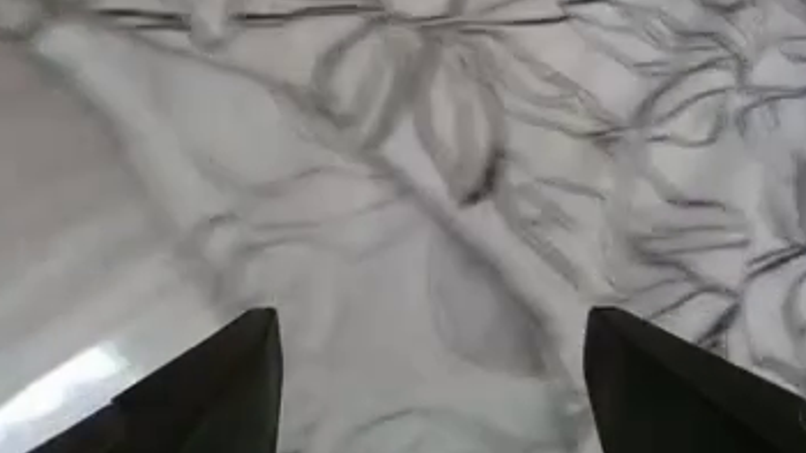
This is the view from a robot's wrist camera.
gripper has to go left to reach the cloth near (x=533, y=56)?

No.

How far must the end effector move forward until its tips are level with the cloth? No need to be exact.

11 centimetres.

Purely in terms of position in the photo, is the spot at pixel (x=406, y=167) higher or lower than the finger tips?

Higher.

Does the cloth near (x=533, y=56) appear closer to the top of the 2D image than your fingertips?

Yes.

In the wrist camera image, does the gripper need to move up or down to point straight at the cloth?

Up.

